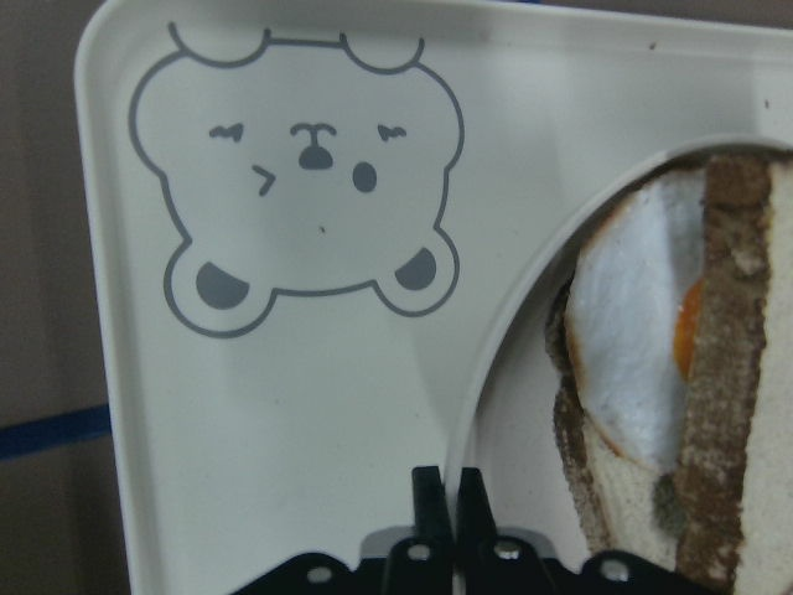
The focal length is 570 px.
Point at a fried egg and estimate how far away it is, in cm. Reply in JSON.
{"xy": [625, 334], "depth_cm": 16.9}
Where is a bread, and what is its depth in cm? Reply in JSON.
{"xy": [731, 372], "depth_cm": 15.6}
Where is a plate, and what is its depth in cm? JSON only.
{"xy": [514, 334], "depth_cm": 18.4}
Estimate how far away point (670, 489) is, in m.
0.170
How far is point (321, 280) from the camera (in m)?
0.193
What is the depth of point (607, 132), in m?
0.223
